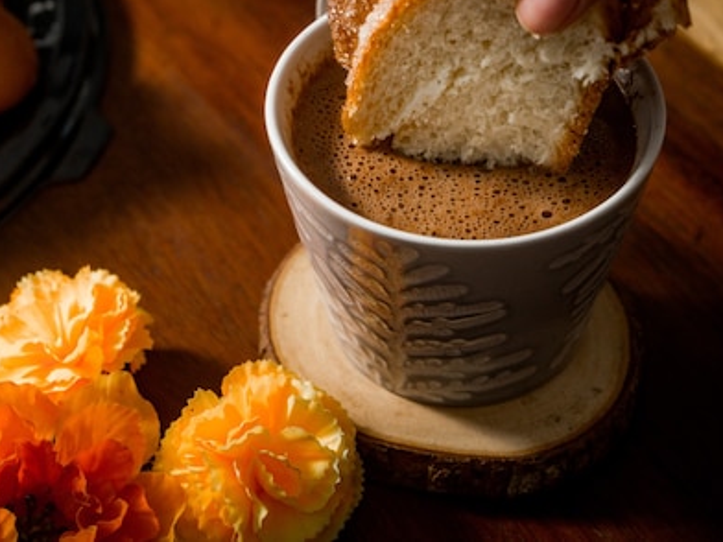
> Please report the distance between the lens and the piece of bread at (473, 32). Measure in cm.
about 42.0 cm
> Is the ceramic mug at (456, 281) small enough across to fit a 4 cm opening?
no
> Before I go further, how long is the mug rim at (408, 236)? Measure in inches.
about 3.6 in
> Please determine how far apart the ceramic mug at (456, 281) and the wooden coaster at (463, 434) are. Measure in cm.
about 5.5 cm
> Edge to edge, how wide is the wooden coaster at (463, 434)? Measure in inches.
about 3.5 in
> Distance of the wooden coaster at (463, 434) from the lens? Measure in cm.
about 46.1 cm
